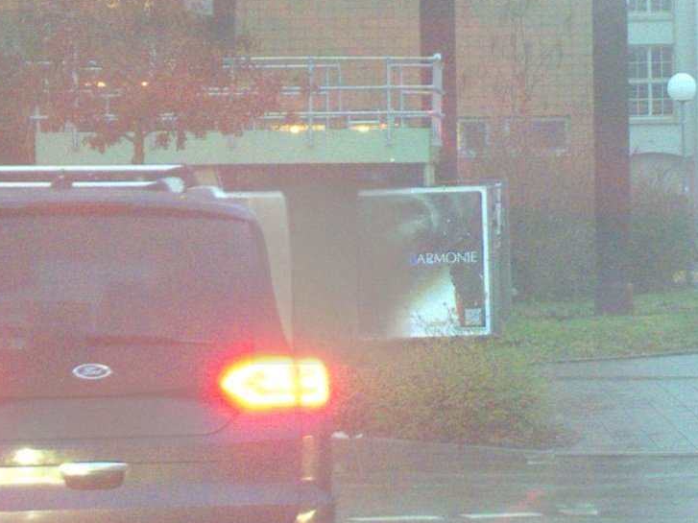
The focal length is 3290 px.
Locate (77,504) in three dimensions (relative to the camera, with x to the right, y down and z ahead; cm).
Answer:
(-86, 76, 1040)

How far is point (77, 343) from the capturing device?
10462 mm

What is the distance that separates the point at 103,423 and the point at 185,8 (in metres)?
18.7

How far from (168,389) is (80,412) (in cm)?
29

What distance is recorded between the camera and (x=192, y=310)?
414 inches

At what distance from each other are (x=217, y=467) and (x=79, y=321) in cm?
64

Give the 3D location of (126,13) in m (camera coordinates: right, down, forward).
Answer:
(-1.93, -2.13, 28.48)

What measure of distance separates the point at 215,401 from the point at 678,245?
42.0 metres

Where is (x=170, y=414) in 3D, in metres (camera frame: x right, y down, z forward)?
(-0.57, 0.48, 10.46)

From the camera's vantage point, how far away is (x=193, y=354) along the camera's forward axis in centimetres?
1048

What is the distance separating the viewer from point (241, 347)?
413 inches

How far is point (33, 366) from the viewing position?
33.9 feet

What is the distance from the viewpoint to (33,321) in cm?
1039

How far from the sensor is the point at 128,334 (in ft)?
34.5

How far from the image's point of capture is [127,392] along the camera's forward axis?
412 inches

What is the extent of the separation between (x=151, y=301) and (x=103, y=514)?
0.69 meters

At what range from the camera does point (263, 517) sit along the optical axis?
10495 mm
